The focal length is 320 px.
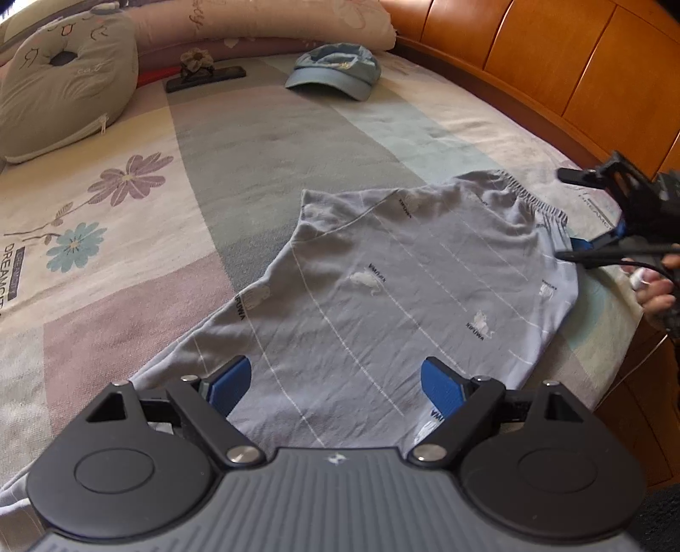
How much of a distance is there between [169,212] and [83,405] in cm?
19.0

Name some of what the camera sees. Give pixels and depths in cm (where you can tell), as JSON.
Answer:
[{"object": "bed", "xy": [263, 140], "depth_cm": 35.6}, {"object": "grey cushion", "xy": [63, 85]}, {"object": "long pink bolster", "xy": [263, 21], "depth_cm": 53.2}, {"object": "blue cap", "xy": [335, 72], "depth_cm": 47.2}]

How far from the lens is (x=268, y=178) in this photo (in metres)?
0.309

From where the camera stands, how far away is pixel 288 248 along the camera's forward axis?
0.754 ft

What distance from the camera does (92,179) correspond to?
0.943ft

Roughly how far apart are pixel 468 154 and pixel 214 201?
36.2 cm

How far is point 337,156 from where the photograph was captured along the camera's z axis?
0.352m

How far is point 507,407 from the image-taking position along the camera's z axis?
0.091m

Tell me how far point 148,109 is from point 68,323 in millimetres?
408

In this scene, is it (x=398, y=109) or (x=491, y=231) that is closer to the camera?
(x=491, y=231)

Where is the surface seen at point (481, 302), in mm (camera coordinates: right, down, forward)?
(123, 14, 250)

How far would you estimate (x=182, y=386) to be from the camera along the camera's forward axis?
0.309 ft

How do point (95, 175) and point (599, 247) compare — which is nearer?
point (599, 247)

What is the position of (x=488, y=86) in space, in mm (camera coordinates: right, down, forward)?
(398, -526, 637)

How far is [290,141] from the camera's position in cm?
36.2

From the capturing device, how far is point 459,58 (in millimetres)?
678

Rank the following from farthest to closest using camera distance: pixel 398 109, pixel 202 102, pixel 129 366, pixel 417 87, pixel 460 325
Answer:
pixel 417 87, pixel 398 109, pixel 202 102, pixel 460 325, pixel 129 366

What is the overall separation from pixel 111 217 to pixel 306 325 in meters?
0.232
